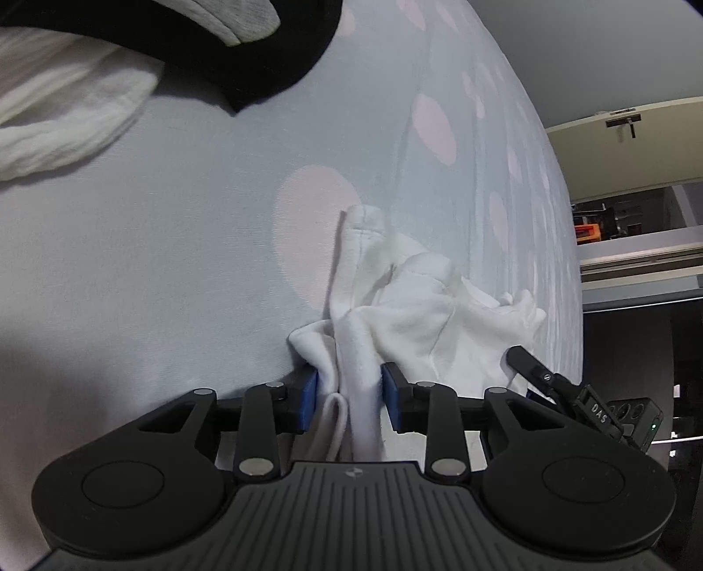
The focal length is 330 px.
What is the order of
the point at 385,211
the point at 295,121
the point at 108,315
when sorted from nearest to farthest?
the point at 108,315 → the point at 295,121 → the point at 385,211

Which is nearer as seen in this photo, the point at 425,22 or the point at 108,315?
the point at 108,315

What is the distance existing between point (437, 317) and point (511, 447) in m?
0.115

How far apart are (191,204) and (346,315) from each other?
0.083 meters

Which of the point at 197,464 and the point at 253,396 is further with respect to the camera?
the point at 253,396

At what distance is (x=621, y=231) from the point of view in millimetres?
3026

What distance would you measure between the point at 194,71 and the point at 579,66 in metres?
2.029

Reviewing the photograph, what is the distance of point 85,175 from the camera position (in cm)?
8.0

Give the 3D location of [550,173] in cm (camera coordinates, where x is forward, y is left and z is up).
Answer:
(78.0, -57.8, 34.8)

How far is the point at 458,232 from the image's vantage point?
0.264 m

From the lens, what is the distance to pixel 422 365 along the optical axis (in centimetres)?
16.7

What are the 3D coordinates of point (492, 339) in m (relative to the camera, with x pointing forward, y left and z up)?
(0.214, -0.098, -0.034)

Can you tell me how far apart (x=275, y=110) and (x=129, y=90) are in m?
0.078

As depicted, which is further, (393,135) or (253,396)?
(393,135)

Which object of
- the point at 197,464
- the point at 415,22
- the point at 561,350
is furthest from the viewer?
the point at 561,350

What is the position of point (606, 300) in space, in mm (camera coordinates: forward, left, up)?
(1614, -1615, -53)

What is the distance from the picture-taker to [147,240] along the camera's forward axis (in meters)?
0.098

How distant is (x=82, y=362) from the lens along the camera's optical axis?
0.254ft

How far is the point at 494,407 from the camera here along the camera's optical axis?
84mm

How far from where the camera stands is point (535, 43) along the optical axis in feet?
3.709

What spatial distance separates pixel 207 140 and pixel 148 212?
0.041 m

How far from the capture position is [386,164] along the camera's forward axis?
20.3cm

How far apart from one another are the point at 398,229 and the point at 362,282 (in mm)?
59
